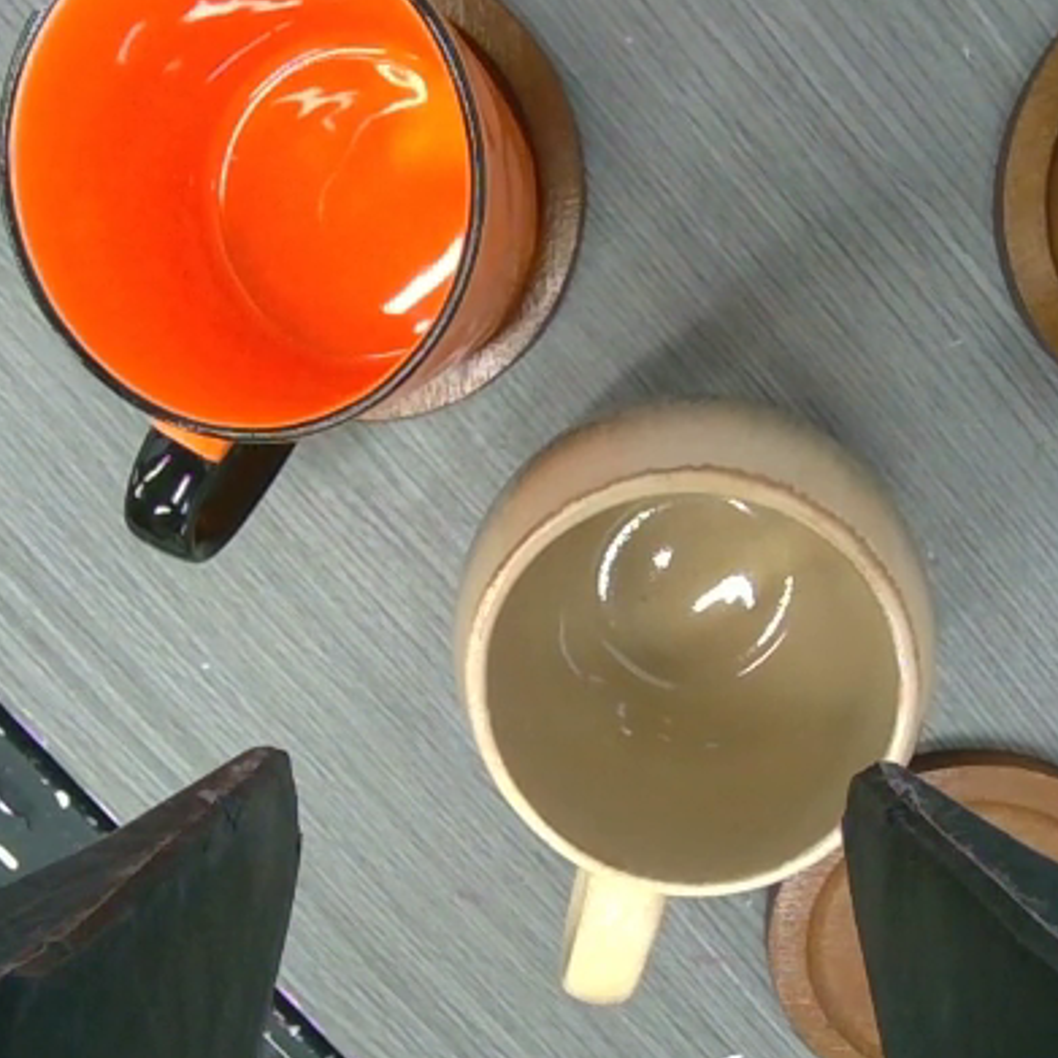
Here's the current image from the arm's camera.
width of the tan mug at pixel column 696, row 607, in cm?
About 9.0 centimetres, judging by the image.
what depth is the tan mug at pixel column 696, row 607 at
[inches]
Looks like 11.9 inches.
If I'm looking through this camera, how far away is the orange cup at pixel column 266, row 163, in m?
0.275 metres.
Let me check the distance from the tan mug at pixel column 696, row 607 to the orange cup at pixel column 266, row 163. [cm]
Approximately 14.9 centimetres.
